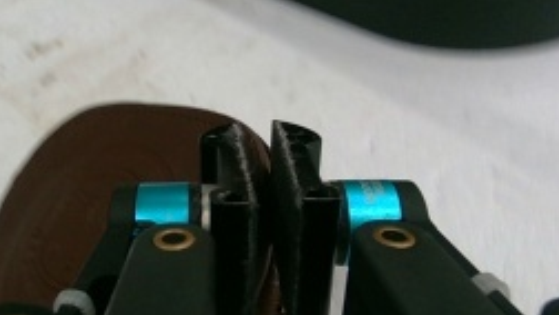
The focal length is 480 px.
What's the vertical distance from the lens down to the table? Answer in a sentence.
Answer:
It's 14.3 cm up.
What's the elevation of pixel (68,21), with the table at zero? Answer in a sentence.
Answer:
Its height is 0.0 cm.
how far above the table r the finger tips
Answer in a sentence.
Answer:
The drop is 4.8 cm.
